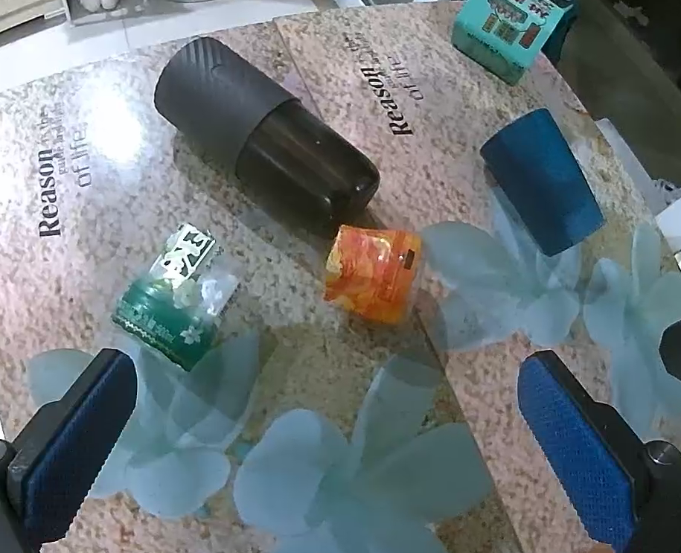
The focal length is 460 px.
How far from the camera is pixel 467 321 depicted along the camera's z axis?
0.355m

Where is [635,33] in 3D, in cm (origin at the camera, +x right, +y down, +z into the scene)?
(168.8, -131.3, 191.1)

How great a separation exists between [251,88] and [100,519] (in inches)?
12.88

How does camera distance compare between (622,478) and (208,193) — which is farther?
(208,193)

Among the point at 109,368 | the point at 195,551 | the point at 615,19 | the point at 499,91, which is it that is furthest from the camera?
the point at 615,19

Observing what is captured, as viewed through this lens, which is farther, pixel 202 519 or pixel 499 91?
pixel 499 91

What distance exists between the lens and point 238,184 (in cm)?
36.0

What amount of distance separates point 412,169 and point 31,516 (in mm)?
383

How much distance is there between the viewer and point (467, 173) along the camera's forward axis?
406mm

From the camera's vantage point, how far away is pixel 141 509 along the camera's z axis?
0.263 meters

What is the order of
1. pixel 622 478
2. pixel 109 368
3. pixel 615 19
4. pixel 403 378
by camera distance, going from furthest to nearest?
pixel 615 19
pixel 403 378
pixel 109 368
pixel 622 478

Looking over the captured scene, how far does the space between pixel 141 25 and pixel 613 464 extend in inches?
68.84

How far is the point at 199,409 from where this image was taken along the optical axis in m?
0.297

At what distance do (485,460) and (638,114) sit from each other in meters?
2.035

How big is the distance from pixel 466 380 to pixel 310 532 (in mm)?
162

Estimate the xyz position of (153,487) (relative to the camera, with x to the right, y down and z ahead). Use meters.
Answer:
(-0.125, 0.148, 0.271)

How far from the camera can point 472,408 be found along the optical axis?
0.332 metres

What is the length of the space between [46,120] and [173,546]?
0.377 metres

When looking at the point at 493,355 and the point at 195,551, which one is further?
the point at 493,355

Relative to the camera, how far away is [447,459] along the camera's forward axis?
0.314m

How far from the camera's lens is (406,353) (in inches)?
13.29

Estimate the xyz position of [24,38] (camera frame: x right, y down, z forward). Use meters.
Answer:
(-1.191, -0.852, 1.233)

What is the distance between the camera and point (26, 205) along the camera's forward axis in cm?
31.7
